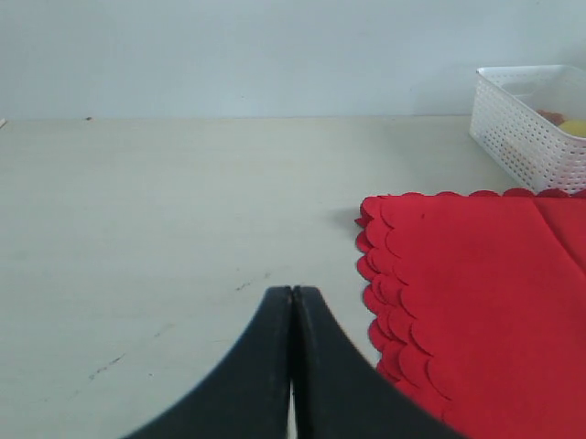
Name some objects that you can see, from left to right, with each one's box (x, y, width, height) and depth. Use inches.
- red scalloped cloth: [357, 189, 229, 250], 14.5 in
- white plastic basket: [470, 66, 116, 127], 21.8 in
- yellow object: [559, 120, 27, 17], 21.4 in

